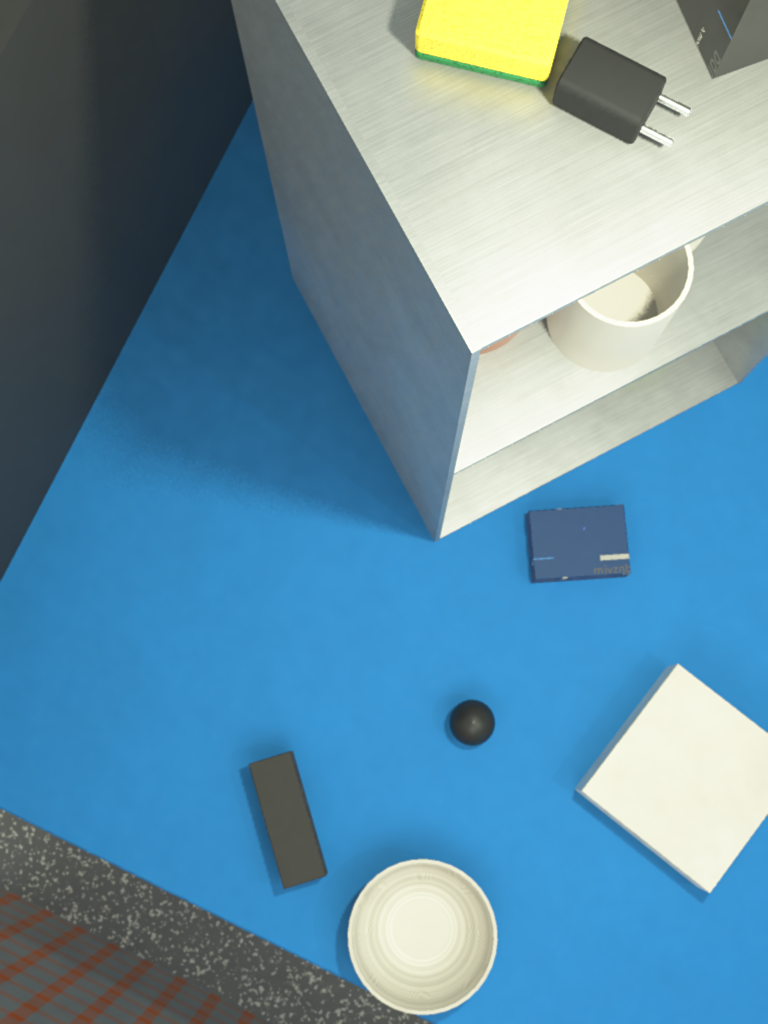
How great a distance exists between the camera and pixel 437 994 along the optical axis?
1178mm

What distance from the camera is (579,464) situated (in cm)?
128.2

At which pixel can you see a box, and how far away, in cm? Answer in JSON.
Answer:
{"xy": [578, 543], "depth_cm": 124.5}

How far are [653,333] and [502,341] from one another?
0.117 meters

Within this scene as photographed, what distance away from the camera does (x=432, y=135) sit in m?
0.675

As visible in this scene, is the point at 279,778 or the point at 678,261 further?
the point at 279,778

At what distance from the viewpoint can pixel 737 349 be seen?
1254mm

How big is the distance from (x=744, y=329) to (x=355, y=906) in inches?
24.89

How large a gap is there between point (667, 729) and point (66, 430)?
2.062 ft

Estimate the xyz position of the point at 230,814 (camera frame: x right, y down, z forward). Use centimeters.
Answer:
(-14.4, 28.3, 123.3)

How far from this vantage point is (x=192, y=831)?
1.230 meters

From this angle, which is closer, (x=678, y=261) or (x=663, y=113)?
(x=663, y=113)

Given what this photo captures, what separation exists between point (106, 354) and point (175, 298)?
0.097m

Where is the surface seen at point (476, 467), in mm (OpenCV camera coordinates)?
(90, -43, 1282)

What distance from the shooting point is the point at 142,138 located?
112.0 centimetres

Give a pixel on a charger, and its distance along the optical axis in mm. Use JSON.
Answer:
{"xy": [613, 92], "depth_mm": 652}

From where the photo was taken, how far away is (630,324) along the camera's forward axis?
2.850 ft

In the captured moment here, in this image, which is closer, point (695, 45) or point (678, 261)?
point (695, 45)

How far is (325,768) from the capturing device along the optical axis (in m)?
1.239
